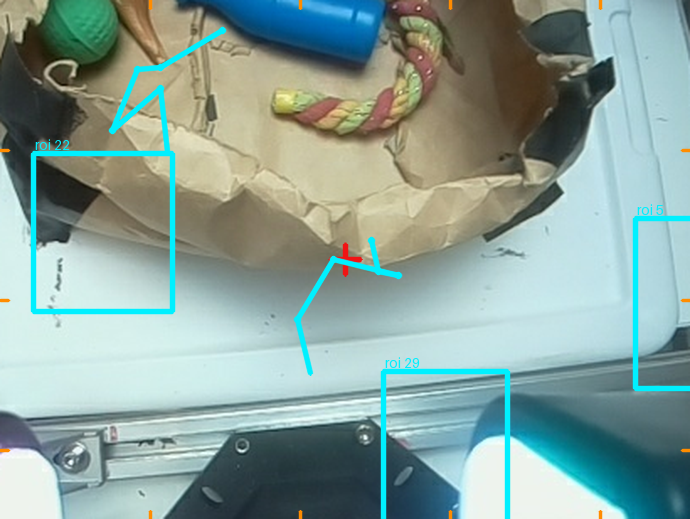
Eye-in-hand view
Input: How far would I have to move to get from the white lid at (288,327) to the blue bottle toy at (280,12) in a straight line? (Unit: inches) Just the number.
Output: 6.5
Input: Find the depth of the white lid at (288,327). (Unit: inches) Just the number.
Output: 11.6
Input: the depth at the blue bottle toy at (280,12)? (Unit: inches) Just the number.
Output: 11.3
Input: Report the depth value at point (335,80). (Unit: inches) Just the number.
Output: 12.1
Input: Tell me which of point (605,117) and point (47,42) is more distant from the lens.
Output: point (605,117)
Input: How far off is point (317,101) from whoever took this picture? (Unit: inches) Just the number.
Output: 11.7
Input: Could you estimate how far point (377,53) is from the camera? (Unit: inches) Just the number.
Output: 12.3
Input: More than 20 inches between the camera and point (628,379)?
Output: no
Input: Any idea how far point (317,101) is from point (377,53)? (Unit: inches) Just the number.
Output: 1.8
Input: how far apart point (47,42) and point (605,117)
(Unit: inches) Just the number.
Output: 12.0
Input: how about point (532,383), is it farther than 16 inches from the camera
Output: no
